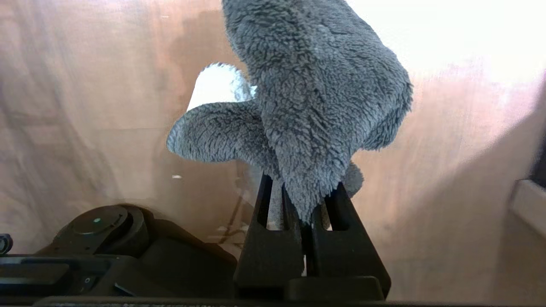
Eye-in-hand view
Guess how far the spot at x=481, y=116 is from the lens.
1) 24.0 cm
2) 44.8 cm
2) 44.8 cm
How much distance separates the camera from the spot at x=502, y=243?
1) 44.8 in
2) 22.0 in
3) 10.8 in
2) 22.0 in
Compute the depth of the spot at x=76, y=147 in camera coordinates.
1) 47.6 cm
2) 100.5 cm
1) 47.6 cm
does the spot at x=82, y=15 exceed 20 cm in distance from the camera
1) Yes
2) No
1) Yes
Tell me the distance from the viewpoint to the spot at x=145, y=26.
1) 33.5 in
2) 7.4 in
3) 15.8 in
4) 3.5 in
3) 15.8 in
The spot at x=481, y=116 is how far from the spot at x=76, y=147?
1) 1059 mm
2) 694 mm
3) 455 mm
2) 694 mm
